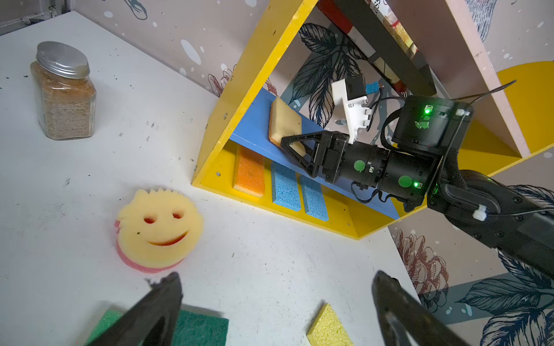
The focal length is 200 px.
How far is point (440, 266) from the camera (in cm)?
67.6
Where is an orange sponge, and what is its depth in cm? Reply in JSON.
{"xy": [249, 182], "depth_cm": 41.5}
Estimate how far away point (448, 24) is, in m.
0.223
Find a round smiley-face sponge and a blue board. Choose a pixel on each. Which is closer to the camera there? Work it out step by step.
Round smiley-face sponge: at (160, 222), depth ~ 26.4 cm
Blue board: at (251, 133), depth ~ 31.8 cm
Compare the depths: 26.4 < 31.8
Answer: round smiley-face sponge
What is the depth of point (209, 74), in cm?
58.0
